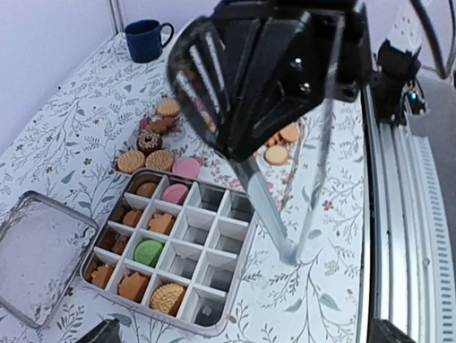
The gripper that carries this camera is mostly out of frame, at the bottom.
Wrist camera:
Figure out whether the green cookie lies left or right of the hand.
Answer: left
Report fingertip-to-lid at (x=29, y=263) range.
Answer: 0.43 m
Estimate the straight-line distance from the gripper tips to the grey divided box at (x=208, y=241).
Answer: 0.27 m
